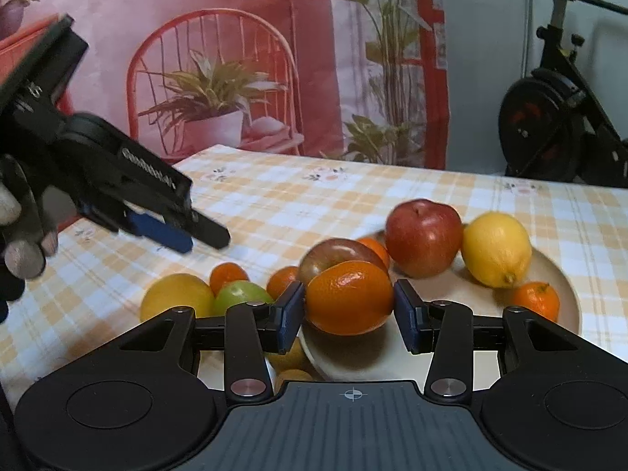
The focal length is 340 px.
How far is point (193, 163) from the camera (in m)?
0.61
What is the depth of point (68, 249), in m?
0.35
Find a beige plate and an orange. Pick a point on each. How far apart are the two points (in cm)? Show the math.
Beige plate: at (376, 355), depth ≈ 20.6 cm
Orange: at (350, 297), depth ≈ 12.4 cm
Gap across the image ≈ 6.4 cm
Depth gap = 20.6 − 12.4 = 8.2 cm
Distance = √(gap across the image² + depth gap²) = √(6.4² + 8.2²) = 10.4 cm
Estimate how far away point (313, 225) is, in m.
0.37
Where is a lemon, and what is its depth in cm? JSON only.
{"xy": [495, 246], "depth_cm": 22.6}
